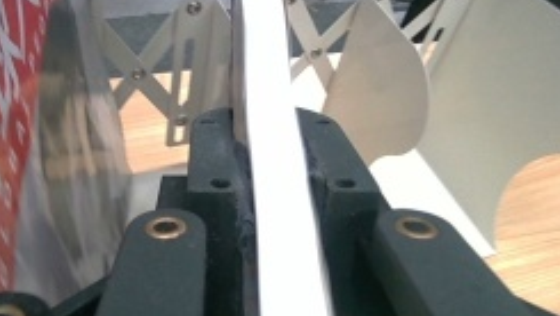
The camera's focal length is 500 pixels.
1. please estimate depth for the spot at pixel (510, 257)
16.6 inches.
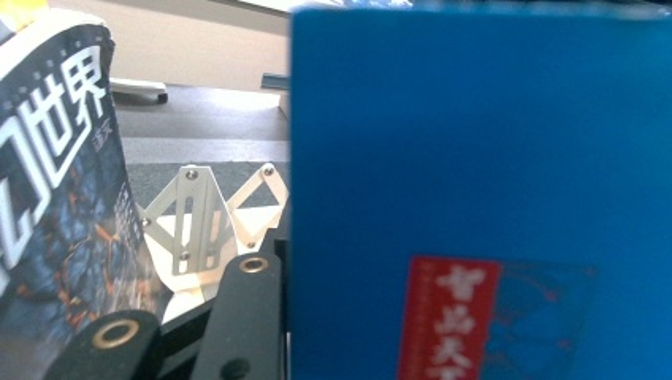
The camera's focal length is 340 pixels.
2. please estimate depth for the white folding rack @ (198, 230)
12.4 inches.
